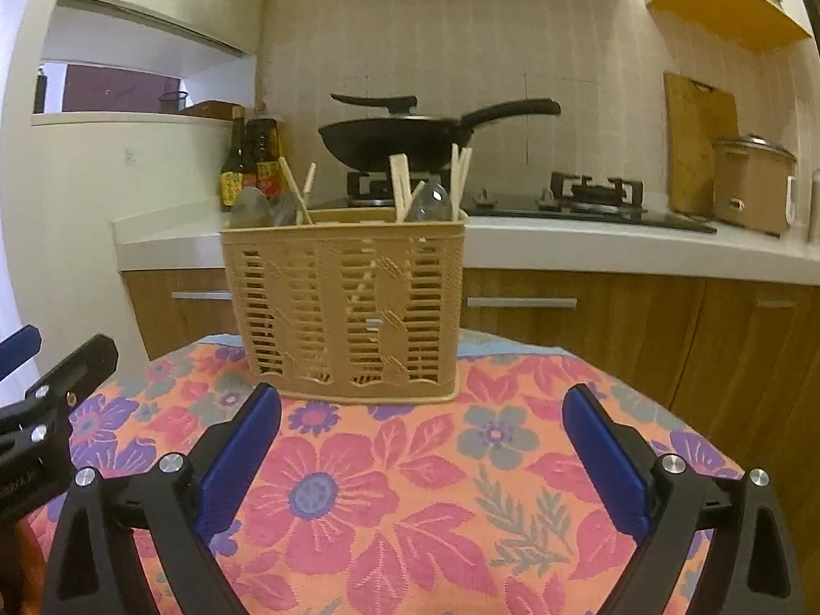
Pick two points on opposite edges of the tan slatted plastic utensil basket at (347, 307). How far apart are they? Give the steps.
True size: about 16.3 cm
Opposite edges: (342, 209), (342, 402)
Size in the image = 402 - 209 = 193 px
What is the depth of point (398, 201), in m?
0.29
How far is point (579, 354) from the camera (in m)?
0.47
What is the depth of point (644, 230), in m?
0.43
